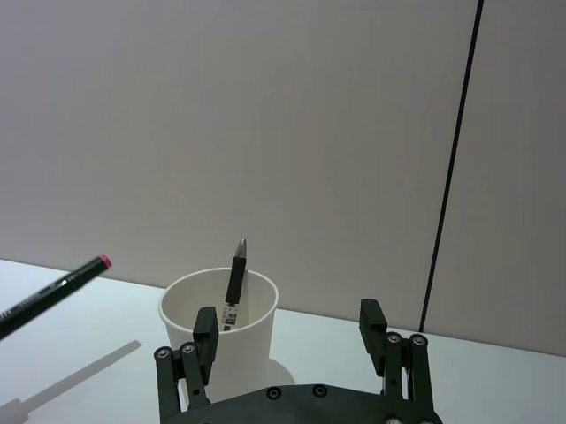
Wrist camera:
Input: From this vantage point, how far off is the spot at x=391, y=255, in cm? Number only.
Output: 36.4
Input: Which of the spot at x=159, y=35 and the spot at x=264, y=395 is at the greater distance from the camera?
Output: spot at x=159, y=35
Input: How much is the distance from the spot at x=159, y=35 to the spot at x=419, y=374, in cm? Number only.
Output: 37.9
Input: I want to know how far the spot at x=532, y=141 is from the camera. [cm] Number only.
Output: 29.1
